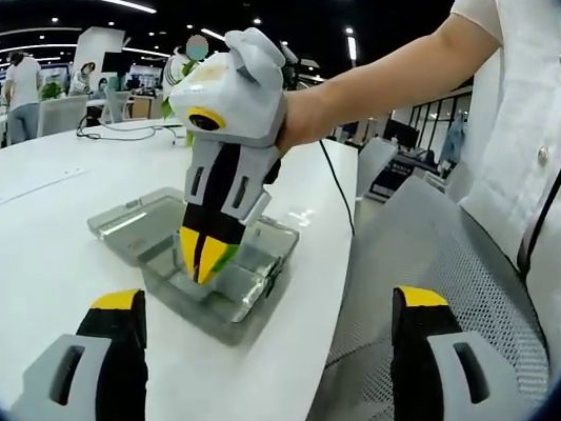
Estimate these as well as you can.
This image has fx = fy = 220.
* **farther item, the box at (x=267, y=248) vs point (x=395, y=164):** Point (x=395, y=164).
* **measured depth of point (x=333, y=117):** 8 in.
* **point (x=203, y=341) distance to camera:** 7 in.
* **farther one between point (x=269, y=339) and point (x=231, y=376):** Point (x=269, y=339).
